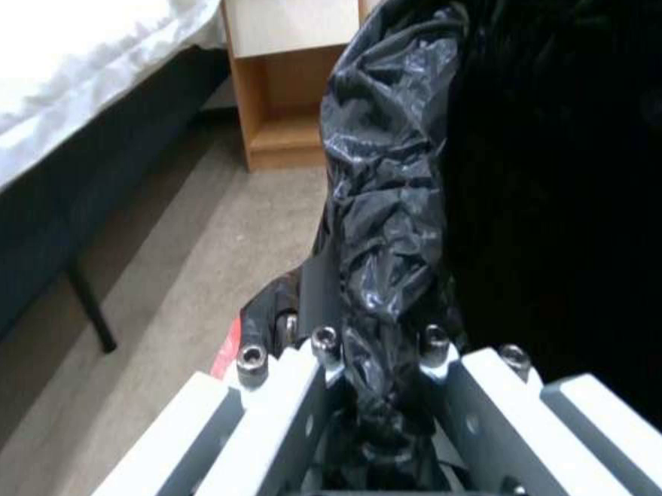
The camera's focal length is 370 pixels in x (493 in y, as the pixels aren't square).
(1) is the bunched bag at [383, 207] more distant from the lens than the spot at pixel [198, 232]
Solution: nope
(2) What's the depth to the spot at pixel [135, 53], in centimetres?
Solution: approx. 67.3 centimetres
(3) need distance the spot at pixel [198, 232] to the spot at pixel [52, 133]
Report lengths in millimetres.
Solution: approx. 468 millimetres
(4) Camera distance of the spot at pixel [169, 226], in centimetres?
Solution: approx. 100.0 centimetres
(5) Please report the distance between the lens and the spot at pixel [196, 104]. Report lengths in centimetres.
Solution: approx. 99.5 centimetres
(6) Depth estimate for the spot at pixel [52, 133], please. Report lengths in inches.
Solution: approx. 19.9 inches
